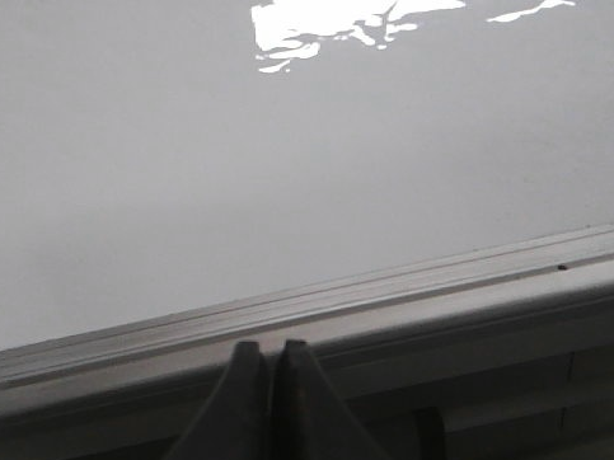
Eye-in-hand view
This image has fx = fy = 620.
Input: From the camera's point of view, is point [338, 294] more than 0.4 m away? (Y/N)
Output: N.
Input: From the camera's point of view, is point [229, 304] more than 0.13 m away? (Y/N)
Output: Y.
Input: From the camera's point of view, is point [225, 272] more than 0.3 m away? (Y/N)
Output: N.
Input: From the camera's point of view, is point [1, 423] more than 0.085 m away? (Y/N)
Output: Y.
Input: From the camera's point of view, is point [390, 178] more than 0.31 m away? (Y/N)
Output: N.
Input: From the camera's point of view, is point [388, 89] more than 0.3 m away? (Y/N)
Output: N.
